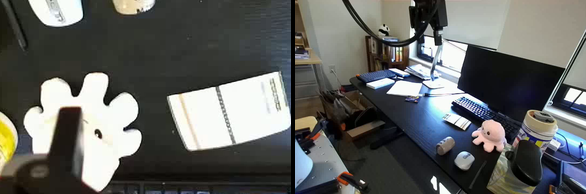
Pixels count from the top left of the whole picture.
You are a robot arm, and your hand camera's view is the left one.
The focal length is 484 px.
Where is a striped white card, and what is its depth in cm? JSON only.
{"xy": [229, 111], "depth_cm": 65.4}
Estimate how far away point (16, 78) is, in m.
0.666
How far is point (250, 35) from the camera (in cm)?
60.4
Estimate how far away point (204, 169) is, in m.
0.725
